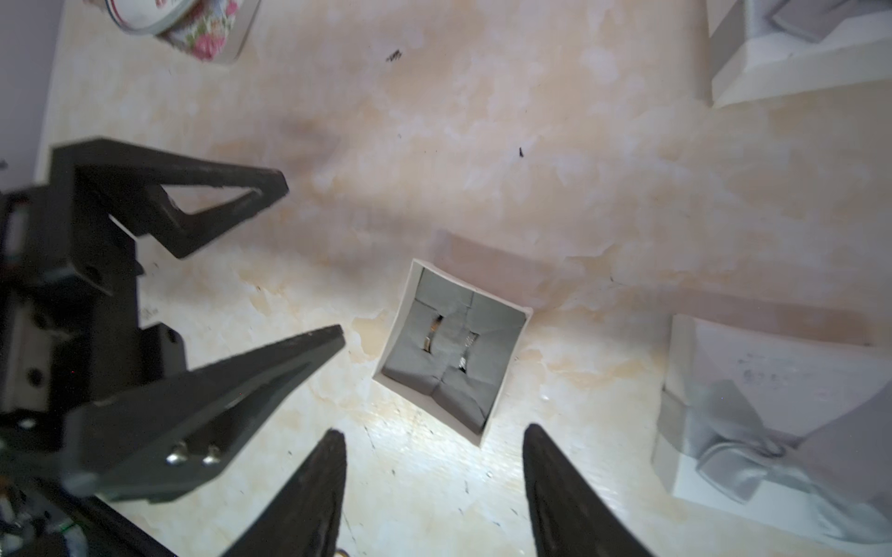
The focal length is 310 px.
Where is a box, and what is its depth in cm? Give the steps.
Location: (456, 331)
Edge pixels: (390, 331), (506, 374)
Size in pixels = √((506 − 390)² + (374 − 331)²) = 124 px
Physical size ≈ 8.0 cm
Depth = focal length × physical size ÷ size in pixels = 310 × 8.0 ÷ 124 = 20.0 cm
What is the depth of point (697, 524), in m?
0.155
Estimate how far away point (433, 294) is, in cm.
21.1
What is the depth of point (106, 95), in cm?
37.2
